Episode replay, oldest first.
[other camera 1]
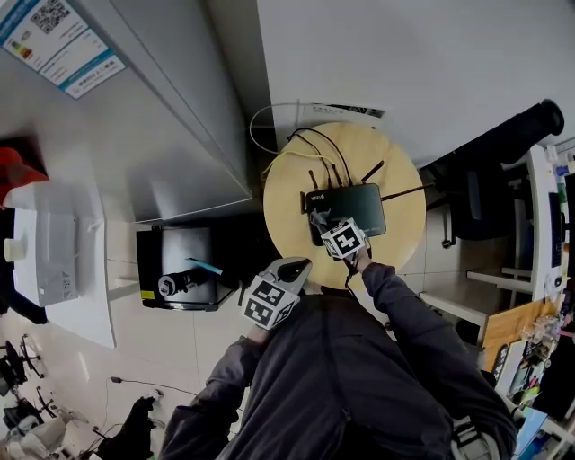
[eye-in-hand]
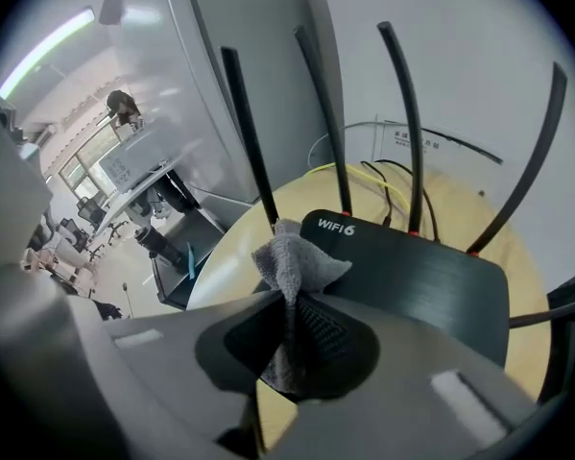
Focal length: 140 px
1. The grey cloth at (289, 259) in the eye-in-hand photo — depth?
about 10.4 centimetres
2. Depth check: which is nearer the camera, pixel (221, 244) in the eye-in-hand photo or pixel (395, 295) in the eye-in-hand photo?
pixel (395, 295) in the eye-in-hand photo
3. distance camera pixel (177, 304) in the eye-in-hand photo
about 50.3 centimetres
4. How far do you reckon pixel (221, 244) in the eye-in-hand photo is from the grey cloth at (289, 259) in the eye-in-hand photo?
about 17.0 centimetres
